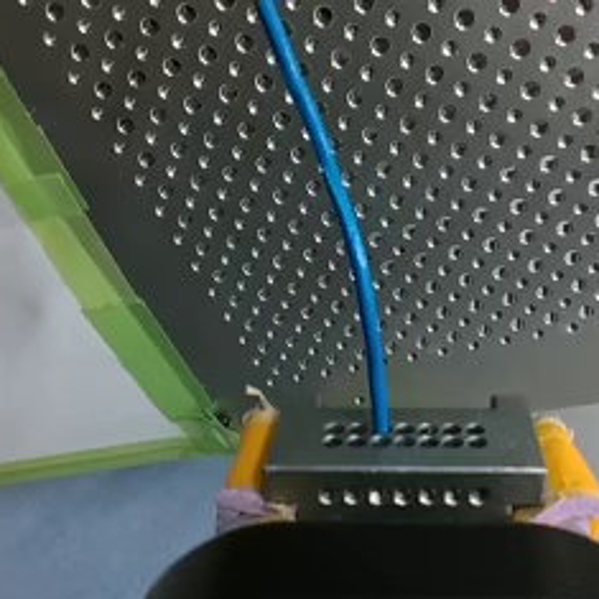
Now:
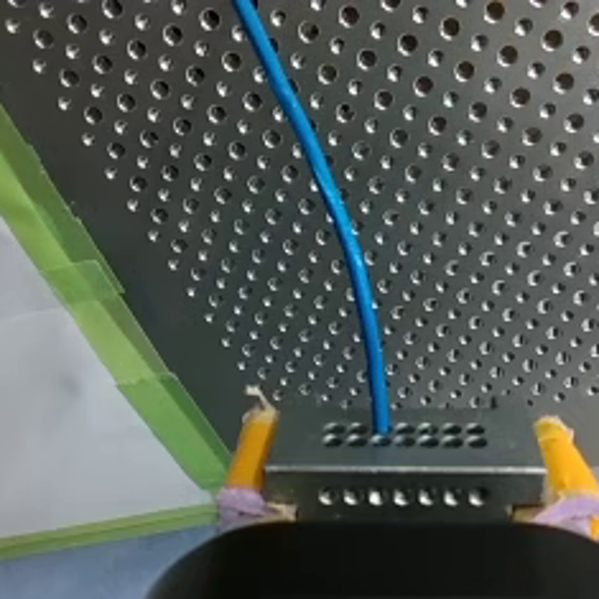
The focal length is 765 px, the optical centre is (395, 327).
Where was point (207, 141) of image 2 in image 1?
[177, 45]
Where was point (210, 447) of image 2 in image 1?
[179, 377]
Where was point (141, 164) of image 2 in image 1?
[106, 69]
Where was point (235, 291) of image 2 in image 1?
[206, 212]
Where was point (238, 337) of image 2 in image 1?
[209, 262]
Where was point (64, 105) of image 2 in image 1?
[24, 1]
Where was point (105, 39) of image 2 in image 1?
out of view
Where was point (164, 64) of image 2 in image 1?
out of view
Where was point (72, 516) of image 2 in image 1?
[38, 447]
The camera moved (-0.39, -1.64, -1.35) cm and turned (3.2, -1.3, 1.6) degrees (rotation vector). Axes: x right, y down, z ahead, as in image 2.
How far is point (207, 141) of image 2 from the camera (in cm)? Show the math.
Match in image 1: (177, 45)
Lens distortion: small
Corrected for the turn = (177, 45) rotated by (-3.2, 1.3, -1.6) degrees = (192, 100)
Parallax in y = 100 − 141 = -41 px
Pixels from centre = 100 − 327 = -227 px
Depth = (focal length × move down − pixels from centre × move ahead) / parallax = (765 × (-1.64) − (-227) × (-1.35)) / (-41) = (-1254.6 − 306.45) / (-41) = -1561.05 / (-41) = 38.1 cm
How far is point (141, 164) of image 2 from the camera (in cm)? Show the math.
Match in image 1: (106, 69)
Lens distortion: small
Corrected for the turn = (106, 69) rotated by (-3.2, 1.3, -1.6) degrees = (124, 125)
Parallax in y = 125 − 164 = -39 px
Pixels from centre = 125 − 327 = -202 px
Depth = (focal length × move down − pixels from centre × move ahead) / parallax = (765 × (-1.64) − (-202) × (-1.35)) / (-39) = (-1254.6 − 272.7) / (-39) = -1527.3 / (-39) = 39.2 cm
